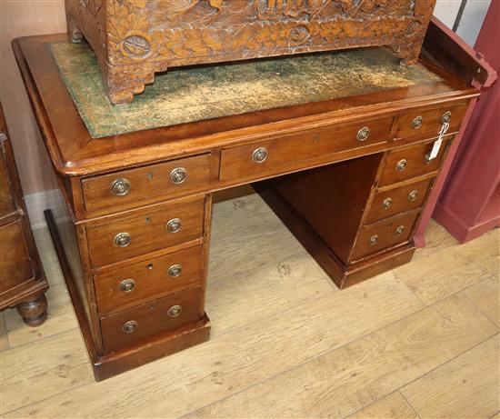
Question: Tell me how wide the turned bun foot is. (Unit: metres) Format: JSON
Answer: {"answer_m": 0.08}

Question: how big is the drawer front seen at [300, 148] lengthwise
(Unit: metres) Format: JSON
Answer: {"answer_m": 0.48}

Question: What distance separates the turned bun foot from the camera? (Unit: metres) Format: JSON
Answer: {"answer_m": 2.32}

